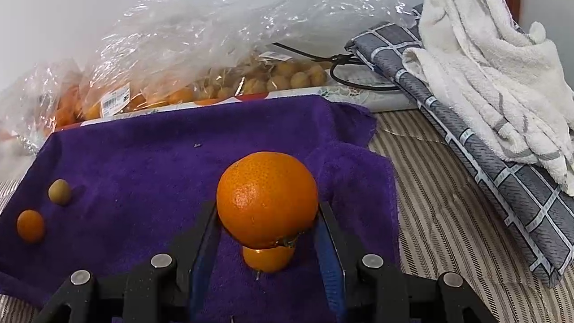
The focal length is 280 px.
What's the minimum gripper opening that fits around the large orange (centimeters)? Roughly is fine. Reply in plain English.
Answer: Looks like 4 centimetres.
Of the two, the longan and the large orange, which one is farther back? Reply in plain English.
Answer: The longan is deeper.
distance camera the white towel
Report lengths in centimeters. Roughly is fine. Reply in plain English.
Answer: Approximately 16 centimetres.
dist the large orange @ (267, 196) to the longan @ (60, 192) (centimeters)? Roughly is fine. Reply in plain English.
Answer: The distance is about 24 centimetres.
